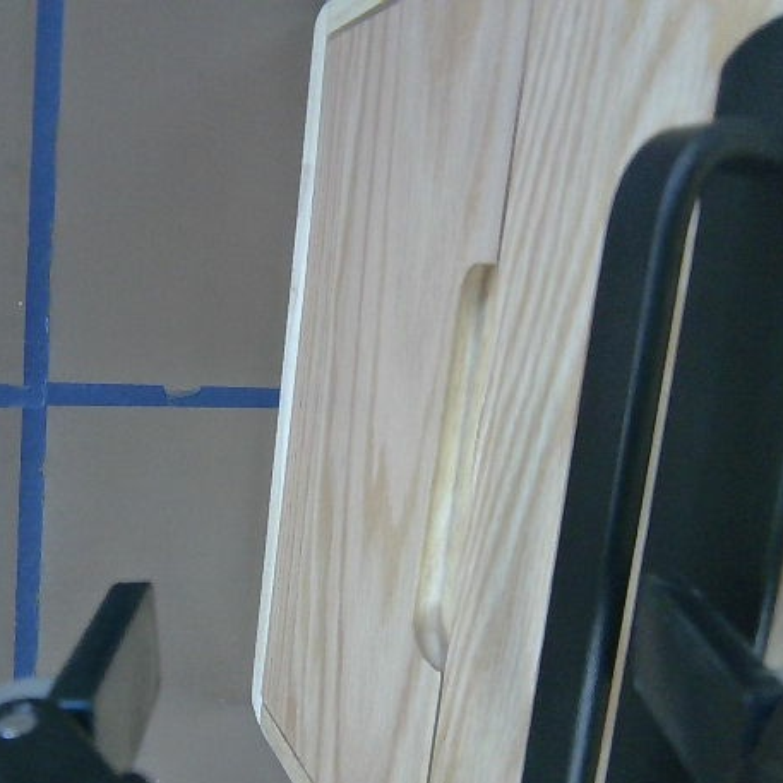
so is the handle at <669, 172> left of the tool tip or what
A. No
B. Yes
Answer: A
